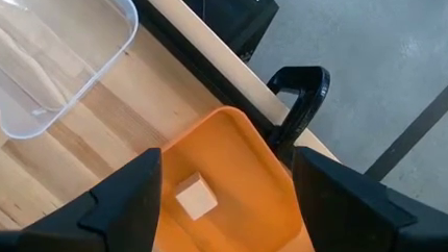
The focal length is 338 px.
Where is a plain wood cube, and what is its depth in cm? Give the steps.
Position in the image: (195, 196)
Edges: (184, 181), (206, 212)
Size in pixels = √((206 − 184)² + (212 − 181)²) = 38 px
Physical size ≈ 3.9 cm
Depth = focal length × physical size ÷ size in pixels = 338 × 3.9 ÷ 38 = 34.7 cm
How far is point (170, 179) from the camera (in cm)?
35.1
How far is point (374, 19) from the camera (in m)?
1.24
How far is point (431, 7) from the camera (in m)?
1.25
